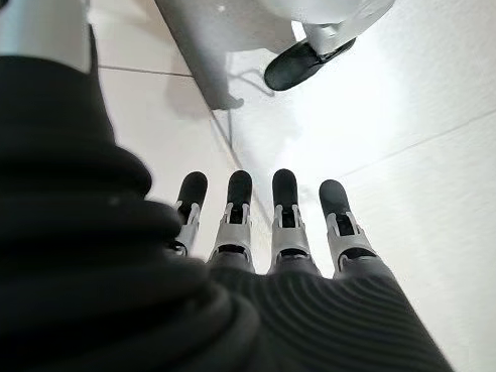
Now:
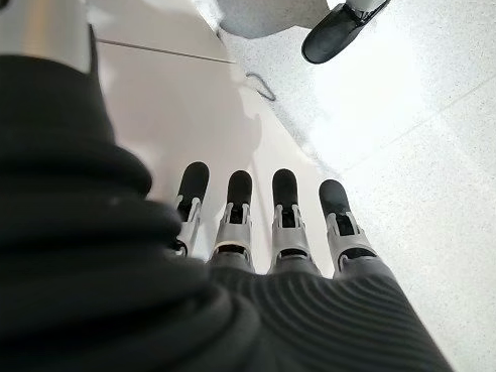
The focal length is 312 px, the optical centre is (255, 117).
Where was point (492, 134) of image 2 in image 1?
[427, 190]
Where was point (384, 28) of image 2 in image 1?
[348, 67]
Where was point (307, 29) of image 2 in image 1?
[273, 54]
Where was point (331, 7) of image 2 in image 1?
[297, 38]
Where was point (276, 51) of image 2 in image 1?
[241, 71]
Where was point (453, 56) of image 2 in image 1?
[403, 109]
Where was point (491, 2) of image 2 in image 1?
[446, 65]
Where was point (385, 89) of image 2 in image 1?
[336, 127]
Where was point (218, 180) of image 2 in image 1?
hidden
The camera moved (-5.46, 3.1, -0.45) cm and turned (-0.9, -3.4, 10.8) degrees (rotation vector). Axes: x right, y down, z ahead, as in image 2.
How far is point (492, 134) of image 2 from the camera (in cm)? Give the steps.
In image 1: (427, 190)
Lens distortion: too large to triangulate
Estimated depth: about 59.5 cm
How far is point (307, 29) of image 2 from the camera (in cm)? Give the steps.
In image 1: (273, 54)
Lens distortion: small
With the camera's turn undone = (273, 54) rotated by (0.9, 3.4, -10.8) degrees = (279, 45)
Disparity in x = 279 - 307 = -28 px
Pixels from centre = 279 - 255 = 24 px
Depth = (focal length * move right - pixels from centre * move ahead) / disparity = (312 * (-5.46) - 24 * (-0.45)) / (-28) = (-1703.52 - (-10.8)) / (-28) = -1692.72 / (-28) = 60.5 cm
